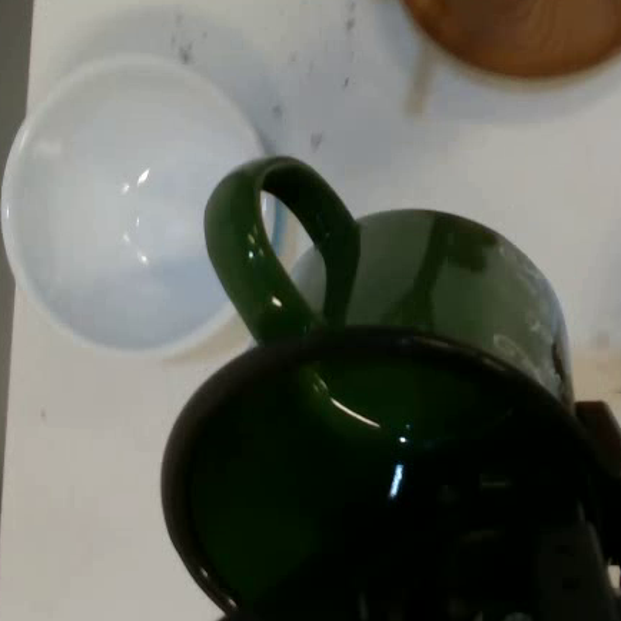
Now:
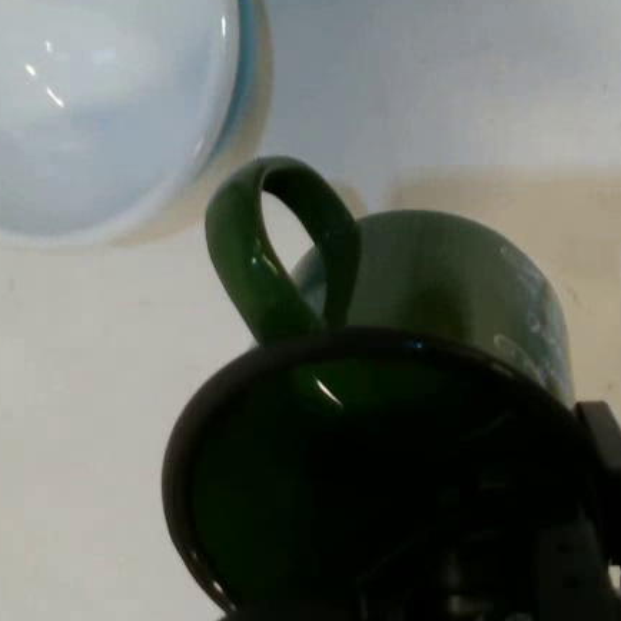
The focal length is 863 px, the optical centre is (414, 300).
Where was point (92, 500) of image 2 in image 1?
[147, 569]
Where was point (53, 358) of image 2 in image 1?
[124, 453]
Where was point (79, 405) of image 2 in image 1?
[141, 491]
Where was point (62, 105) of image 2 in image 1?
[146, 261]
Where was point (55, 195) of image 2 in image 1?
[138, 325]
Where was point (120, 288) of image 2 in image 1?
[179, 396]
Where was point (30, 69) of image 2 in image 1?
[126, 237]
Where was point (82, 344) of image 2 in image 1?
[147, 441]
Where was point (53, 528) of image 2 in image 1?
[114, 595]
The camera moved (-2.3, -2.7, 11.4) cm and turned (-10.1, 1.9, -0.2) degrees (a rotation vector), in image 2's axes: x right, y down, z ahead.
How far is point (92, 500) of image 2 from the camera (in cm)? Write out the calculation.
In image 1: (147, 569)
Lens distortion: small
Without the rotation = (147, 569) rotated by (10.1, -1.9, 0.2) degrees = (125, 410)
Disparity in y = 410 - 500 = -90 px
Pixels from centre = 410 - 300 = 110 px
Depth = (focal length * move down - pixels from centre * move ahead) / disparity = (863 * (-2.7) - 110 * 11.4) / (-90) = (-2330.1 - 1254) / (-90) = -3584.1 / (-90) = 39.8 cm
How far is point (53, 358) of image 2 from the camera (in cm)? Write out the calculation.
In image 1: (124, 453)
Lens distortion: small
Without the rotation = (124, 453) rotated by (10.1, -1.9, 0.2) degrees = (96, 299)
Disparity in y = 299 - 358 = -59 px
Pixels from centre = 299 - 300 = -1 px
Depth = (focal length * move down - pixels from centre * move ahead) / disparity = (863 * (-2.7) - (-1) * 11.4) / (-59) = (-2330.1 - (-11.4)) / (-59) = -2318.7 / (-59) = 39.3 cm
